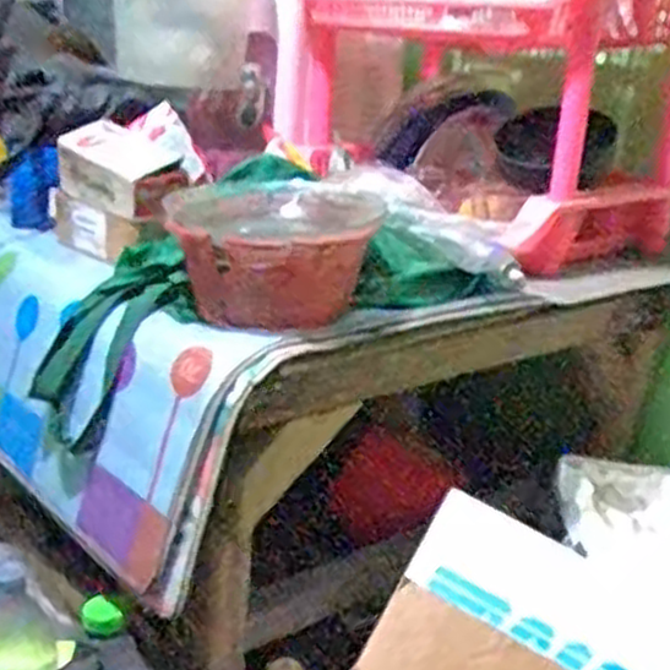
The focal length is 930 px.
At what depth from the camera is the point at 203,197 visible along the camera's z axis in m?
0.95

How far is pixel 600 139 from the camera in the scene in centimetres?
108.4

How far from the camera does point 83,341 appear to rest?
0.94 m

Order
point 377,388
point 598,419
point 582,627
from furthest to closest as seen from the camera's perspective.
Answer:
point 598,419, point 377,388, point 582,627

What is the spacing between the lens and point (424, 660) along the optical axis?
79.4 cm

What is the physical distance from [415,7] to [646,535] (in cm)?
73.8

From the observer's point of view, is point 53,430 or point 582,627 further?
point 53,430

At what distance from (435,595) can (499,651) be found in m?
0.07

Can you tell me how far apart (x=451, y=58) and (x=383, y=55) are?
0.365 ft

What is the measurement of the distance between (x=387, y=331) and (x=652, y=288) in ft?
1.33

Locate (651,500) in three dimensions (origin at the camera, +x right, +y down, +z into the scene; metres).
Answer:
(0.399, 0.209, 1.194)

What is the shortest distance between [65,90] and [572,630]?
845 mm

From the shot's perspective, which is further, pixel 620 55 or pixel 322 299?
pixel 620 55

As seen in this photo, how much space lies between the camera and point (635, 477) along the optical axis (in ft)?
3.97

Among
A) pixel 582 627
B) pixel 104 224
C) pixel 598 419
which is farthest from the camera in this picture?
pixel 598 419

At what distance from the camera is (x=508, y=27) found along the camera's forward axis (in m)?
1.00

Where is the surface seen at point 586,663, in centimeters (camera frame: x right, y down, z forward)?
(21.1, 27.6, 79.8)

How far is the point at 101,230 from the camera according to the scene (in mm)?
1084

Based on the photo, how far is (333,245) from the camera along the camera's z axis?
2.692 feet

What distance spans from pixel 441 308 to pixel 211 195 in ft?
0.87

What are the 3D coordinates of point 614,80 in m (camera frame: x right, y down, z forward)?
(0.348, -0.318, 1.165)

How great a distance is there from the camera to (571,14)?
3.266 feet

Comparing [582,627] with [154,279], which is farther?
[154,279]
